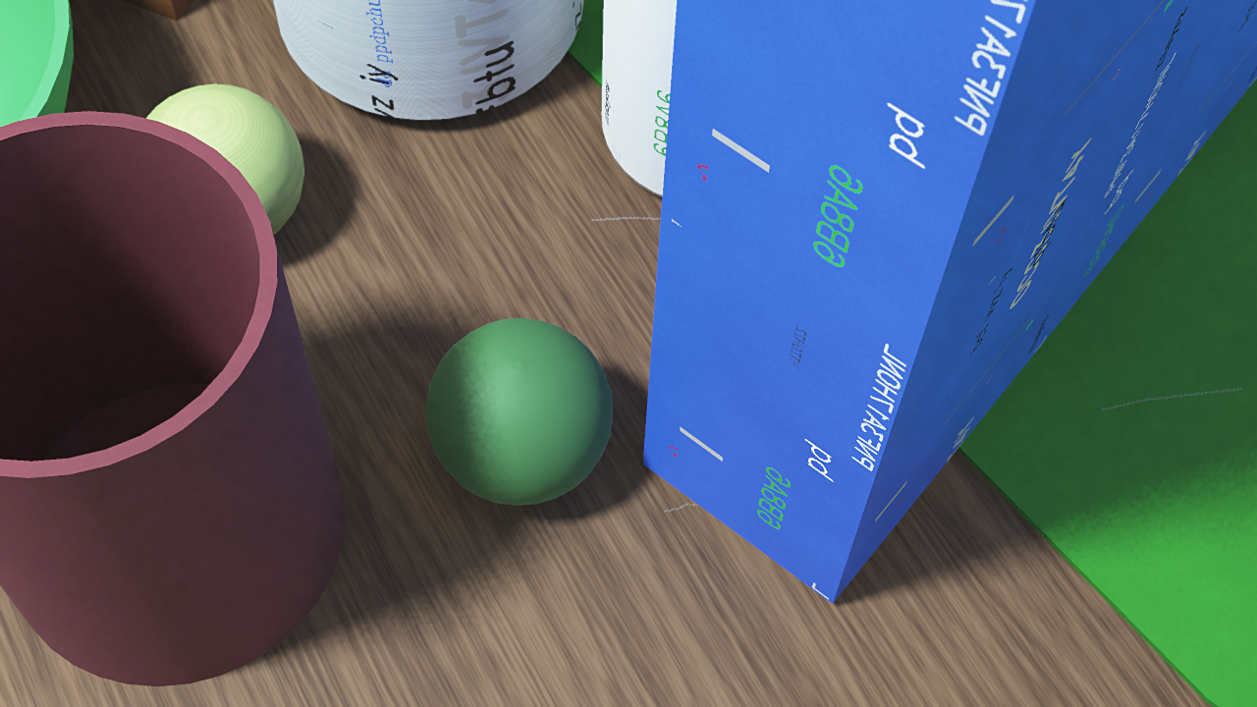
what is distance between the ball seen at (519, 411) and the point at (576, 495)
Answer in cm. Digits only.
4.0
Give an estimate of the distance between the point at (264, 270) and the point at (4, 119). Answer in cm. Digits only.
16.5
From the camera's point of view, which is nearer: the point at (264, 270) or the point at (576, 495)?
point at (264, 270)
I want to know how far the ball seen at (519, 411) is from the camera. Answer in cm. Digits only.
36.5
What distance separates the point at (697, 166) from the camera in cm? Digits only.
29.3
